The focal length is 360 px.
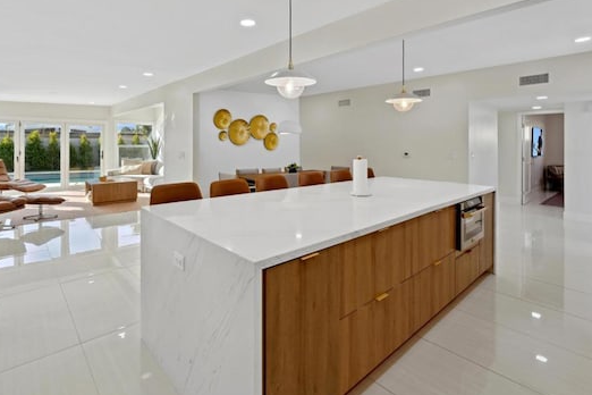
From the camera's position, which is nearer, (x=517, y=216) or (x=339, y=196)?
(x=339, y=196)

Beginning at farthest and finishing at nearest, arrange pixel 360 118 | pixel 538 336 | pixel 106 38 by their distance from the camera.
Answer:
1. pixel 360 118
2. pixel 106 38
3. pixel 538 336

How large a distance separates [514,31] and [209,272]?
14.7 feet

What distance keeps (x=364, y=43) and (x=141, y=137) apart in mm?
9792

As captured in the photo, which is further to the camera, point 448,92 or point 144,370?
point 448,92

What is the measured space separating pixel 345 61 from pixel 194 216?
430cm

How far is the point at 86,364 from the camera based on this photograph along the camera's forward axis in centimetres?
201

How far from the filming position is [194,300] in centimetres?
165

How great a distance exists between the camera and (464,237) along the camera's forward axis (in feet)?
9.37

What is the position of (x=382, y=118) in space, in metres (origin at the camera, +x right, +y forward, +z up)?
(1.80, 7.51, 1.67)

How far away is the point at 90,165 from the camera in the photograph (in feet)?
35.0

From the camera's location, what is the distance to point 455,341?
2.40 m

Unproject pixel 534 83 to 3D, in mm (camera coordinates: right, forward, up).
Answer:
(3618, 5553, 1747)

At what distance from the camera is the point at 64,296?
287 centimetres

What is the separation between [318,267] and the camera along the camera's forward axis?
1.52 metres

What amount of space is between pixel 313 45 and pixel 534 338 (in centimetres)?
333

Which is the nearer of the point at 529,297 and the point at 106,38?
the point at 529,297

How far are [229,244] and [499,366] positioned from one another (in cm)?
176

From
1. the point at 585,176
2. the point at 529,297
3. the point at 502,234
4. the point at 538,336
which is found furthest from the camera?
the point at 585,176

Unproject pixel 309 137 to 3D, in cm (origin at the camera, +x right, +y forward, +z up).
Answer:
(32, 913, 155)

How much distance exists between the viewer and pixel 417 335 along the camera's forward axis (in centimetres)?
245

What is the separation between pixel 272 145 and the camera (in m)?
8.59

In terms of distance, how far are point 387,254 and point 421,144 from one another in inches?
217
